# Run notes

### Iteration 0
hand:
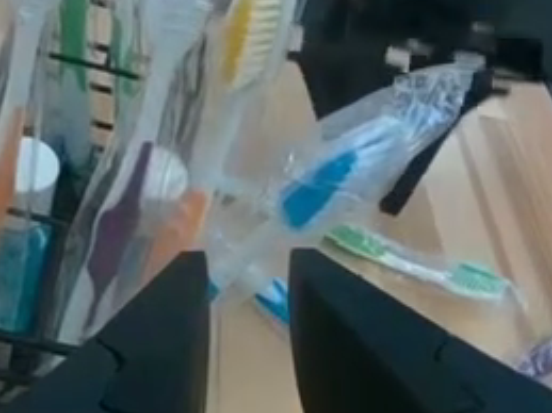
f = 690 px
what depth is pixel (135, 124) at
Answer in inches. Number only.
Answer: 6.5
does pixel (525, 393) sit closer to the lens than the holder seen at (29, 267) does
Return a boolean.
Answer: True
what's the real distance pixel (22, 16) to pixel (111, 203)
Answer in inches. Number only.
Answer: 2.1

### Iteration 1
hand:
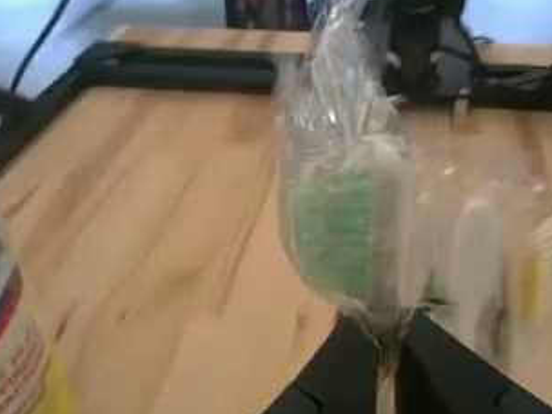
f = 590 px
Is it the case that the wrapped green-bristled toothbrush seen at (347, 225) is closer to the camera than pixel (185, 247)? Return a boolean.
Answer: True

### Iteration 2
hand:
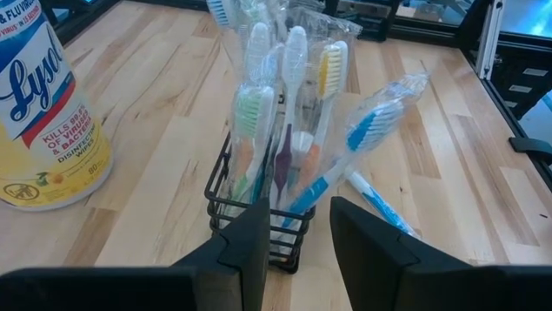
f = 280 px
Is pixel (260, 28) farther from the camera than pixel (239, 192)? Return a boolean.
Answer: False

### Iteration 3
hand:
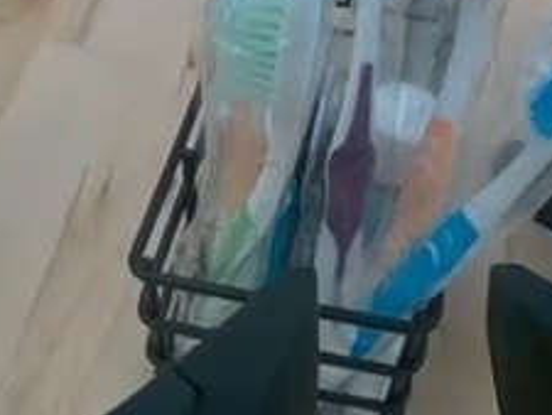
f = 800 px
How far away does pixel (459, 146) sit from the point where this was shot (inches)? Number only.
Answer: 6.9

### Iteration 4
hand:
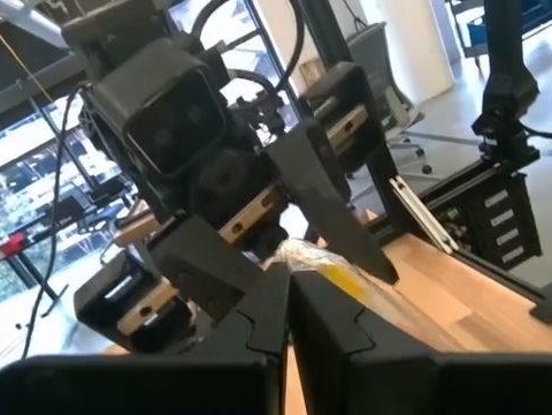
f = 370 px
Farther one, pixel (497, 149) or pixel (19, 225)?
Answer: pixel (19, 225)
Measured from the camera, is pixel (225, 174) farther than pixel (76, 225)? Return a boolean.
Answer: False

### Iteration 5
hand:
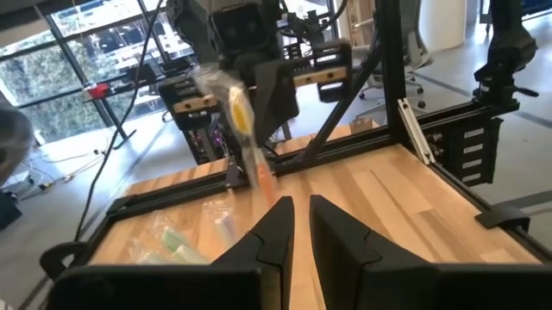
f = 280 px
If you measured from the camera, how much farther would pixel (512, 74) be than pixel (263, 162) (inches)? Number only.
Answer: 15.3
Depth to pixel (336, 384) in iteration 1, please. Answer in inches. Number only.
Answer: 2.9
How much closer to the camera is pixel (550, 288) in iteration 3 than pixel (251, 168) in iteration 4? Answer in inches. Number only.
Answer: 3.7
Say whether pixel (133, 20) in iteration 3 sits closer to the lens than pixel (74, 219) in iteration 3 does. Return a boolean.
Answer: False
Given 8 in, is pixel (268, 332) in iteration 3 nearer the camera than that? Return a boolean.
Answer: True
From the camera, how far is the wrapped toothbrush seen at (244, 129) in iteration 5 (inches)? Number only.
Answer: 7.5
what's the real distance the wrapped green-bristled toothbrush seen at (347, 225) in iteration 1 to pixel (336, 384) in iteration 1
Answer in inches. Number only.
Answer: 1.0
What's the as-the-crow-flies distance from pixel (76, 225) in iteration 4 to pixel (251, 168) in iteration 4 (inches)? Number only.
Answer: 172.1
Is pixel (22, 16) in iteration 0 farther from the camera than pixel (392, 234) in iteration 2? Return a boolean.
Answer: True
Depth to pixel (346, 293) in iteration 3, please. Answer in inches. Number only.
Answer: 7.5
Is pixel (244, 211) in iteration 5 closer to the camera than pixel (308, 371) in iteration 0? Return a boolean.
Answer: False
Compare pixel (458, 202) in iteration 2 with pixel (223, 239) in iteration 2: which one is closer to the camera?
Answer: pixel (223, 239) in iteration 2
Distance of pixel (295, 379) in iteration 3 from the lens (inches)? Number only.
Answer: 3.2
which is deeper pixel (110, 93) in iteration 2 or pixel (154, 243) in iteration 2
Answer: pixel (110, 93) in iteration 2
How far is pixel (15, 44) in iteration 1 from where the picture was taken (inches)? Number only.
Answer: 120.7
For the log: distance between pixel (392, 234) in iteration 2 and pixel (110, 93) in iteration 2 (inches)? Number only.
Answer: 17.0
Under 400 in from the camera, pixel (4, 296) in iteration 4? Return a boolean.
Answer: True
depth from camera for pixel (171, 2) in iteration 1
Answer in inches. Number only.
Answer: 130.6
